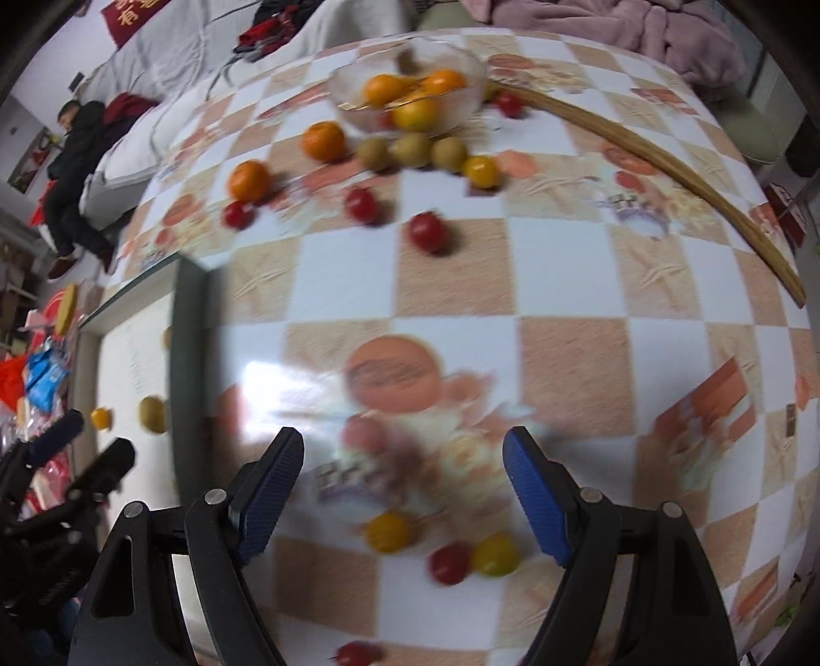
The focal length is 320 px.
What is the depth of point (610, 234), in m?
0.154
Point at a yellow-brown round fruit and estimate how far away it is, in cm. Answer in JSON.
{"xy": [448, 153], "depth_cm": 17.0}
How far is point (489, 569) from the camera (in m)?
0.111
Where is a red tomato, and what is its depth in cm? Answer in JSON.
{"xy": [428, 232], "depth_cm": 15.8}
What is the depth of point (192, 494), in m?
0.145
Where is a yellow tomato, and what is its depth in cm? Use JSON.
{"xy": [482, 172], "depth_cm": 16.5}
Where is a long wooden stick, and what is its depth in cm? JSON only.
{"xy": [585, 119], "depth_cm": 17.1}
